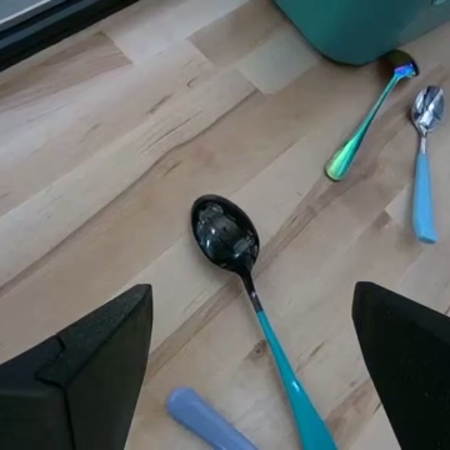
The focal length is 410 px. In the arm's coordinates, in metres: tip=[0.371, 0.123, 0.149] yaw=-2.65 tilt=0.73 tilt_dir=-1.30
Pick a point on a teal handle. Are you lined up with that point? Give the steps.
Teal handle: pixel (286, 375)
Spot straight below the gripper: (185, 346)
Gap right in the picture: about 0.064 m
Gap up in the picture: about -0.017 m
Picture right, in the arm's axes = (cos(yaw), sin(yaw)) = (cos(-2.65), sin(-2.65)) = (-0.882, -0.472)
Picture up, in the arm's axes = (-sin(yaw), cos(yaw)) = (0.472, -0.882)
Move = gap right * picture right + gap up * picture up = 0.064 * (-0.882, -0.472) + (-0.017) * (0.472, -0.882) = (-0.064, -0.015) m
Goal = tip + move = (0.371, 0.123) + (-0.064, -0.015) = (0.307, 0.108) m
Length of the move = sqrt((-0.064)^2 + (-0.015)^2) = 0.066 m
Lined up (within 0.02 m)? 0.066 >= 0.02, so no
